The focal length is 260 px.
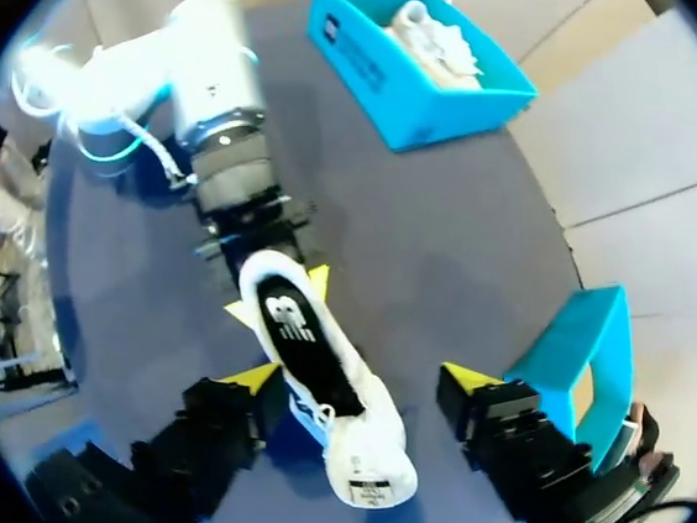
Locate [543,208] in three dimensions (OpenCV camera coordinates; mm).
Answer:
(419, -121, 441)

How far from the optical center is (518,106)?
349 mm

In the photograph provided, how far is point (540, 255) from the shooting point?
414 mm

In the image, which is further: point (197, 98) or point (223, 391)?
point (197, 98)

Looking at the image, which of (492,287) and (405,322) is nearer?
(405,322)

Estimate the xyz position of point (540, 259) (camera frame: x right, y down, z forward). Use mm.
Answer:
(377, -8, 412)

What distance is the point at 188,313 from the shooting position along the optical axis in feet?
0.910

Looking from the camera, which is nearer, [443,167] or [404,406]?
[404,406]

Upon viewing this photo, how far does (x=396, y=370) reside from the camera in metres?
0.319

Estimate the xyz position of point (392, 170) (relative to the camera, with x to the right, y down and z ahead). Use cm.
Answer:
(6.4, -13.7, 36.9)

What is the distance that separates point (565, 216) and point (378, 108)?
1.600 m

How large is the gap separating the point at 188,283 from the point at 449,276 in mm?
356

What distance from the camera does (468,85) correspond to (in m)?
0.366

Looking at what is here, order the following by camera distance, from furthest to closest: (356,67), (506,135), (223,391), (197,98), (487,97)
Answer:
(506,135), (356,67), (487,97), (197,98), (223,391)

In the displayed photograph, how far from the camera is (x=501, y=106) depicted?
1.083 feet

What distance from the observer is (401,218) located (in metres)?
0.358

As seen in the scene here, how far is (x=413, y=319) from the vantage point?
0.336 meters

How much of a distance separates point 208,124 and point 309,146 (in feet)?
0.608

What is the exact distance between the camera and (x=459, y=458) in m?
0.311

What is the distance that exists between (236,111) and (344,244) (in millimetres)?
206

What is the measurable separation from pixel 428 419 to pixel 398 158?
0.395 metres

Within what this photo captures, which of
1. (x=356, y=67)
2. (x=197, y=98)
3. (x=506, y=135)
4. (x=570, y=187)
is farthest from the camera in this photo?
(x=570, y=187)

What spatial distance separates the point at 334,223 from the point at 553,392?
1.279 ft
